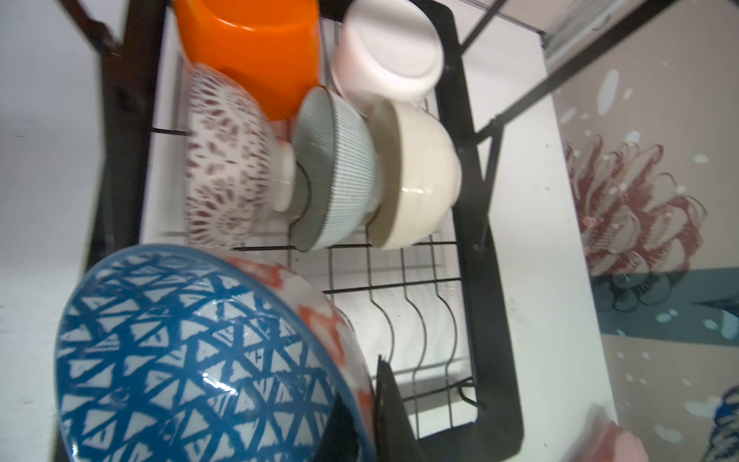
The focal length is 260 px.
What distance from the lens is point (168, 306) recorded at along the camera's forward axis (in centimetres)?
10.6

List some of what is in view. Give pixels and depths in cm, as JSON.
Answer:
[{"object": "orange bowl", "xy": [248, 52], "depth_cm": 17.7}, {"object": "white bowl", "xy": [391, 48], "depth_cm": 23.4}, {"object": "blue bowl", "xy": [192, 359], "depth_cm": 11.9}]

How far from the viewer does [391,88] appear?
232 millimetres

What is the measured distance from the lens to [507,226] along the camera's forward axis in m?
0.343

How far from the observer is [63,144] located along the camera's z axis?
0.659 ft

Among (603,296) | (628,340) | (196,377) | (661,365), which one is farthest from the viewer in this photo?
(603,296)

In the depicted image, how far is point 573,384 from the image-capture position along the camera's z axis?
324mm

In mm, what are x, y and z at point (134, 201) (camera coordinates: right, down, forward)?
(-160, -16, 178)

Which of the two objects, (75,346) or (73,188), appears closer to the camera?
(75,346)

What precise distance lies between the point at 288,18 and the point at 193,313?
181 millimetres

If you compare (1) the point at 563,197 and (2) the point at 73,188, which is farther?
(1) the point at 563,197

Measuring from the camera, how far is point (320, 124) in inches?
7.89

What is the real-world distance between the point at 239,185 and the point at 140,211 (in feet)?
0.328

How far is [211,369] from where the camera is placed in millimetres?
122

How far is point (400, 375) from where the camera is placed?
0.246 meters

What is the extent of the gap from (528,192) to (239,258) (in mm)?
401

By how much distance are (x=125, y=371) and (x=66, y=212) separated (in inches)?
6.66

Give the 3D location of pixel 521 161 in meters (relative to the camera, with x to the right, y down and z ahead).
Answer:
(0.224, -0.090, 0.380)
